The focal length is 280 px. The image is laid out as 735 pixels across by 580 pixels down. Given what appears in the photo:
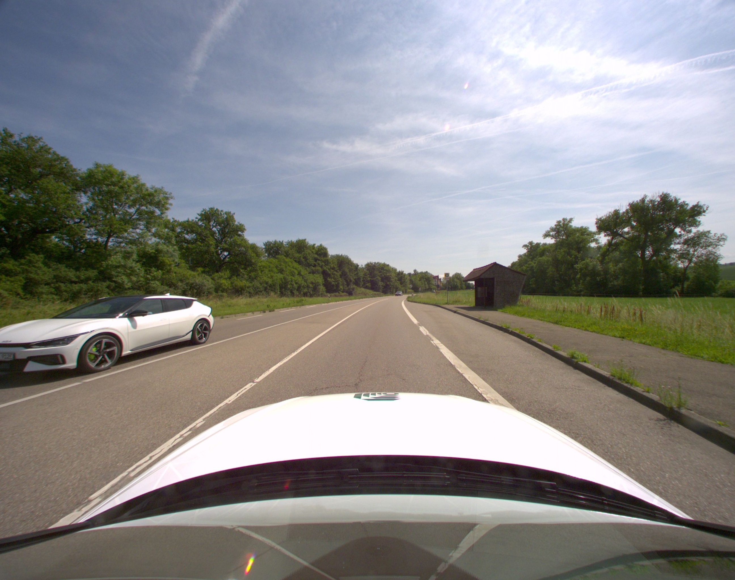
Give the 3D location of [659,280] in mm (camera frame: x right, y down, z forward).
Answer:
(81631, -2268, 78133)

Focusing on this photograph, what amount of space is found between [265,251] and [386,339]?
4830cm

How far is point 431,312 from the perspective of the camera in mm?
19251

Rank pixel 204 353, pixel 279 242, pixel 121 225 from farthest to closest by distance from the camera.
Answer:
pixel 279 242 > pixel 121 225 > pixel 204 353

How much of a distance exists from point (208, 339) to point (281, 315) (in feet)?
35.9

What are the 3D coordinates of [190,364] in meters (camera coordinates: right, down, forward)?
(-4.00, 1.65, 6.05)

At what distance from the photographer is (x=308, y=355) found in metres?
6.73

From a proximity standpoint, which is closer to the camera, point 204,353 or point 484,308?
point 204,353

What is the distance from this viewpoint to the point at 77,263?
23109 millimetres

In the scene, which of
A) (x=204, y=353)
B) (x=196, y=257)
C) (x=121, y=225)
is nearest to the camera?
(x=204, y=353)

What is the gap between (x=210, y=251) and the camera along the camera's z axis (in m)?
31.8

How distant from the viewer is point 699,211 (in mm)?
76223

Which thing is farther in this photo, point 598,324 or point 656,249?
point 656,249

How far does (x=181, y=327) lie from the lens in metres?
7.73

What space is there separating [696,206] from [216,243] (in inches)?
4704

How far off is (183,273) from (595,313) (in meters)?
30.1

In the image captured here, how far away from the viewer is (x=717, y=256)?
77.4 m

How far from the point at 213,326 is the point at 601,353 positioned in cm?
1046

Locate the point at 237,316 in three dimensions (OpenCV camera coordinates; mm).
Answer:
(-9139, 1853, 18629)

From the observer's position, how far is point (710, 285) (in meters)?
73.6

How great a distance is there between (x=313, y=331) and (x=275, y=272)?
32.4 meters

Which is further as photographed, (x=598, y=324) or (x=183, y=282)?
(x=183, y=282)

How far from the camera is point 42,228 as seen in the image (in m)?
19.5
